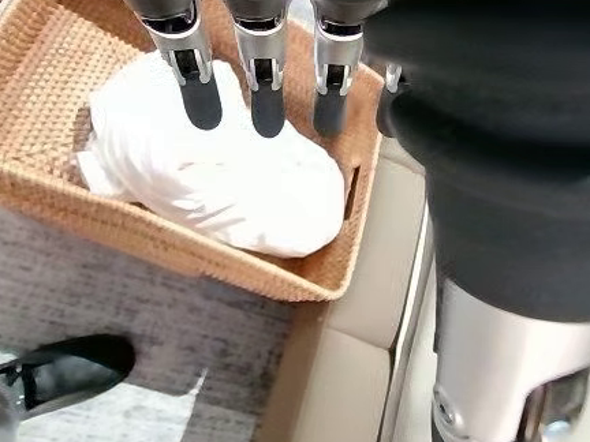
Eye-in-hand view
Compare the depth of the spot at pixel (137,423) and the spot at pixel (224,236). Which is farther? spot at pixel (137,423)
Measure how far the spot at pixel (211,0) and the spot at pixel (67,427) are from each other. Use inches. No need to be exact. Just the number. 20
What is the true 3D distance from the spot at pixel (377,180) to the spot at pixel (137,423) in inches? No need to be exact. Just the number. 16
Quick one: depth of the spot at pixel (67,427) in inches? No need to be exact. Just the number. 19
